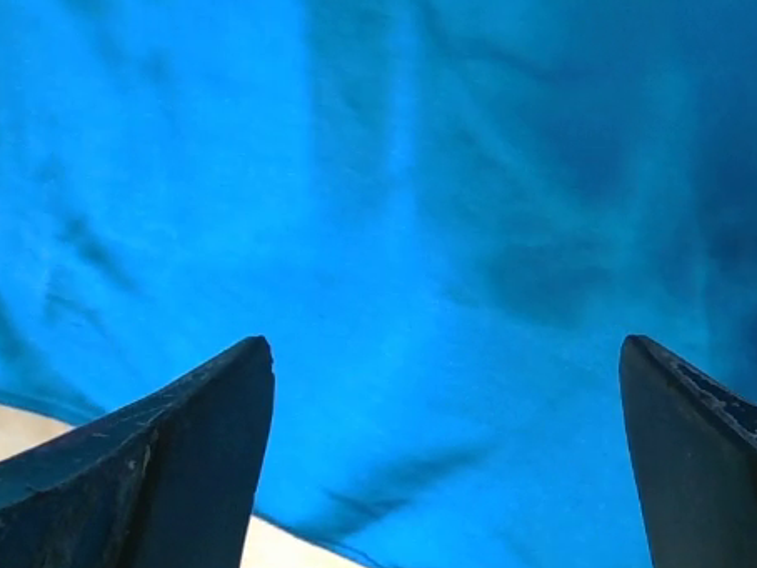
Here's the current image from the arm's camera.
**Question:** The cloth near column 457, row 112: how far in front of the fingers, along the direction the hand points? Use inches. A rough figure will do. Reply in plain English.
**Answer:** I'd say 2 inches.

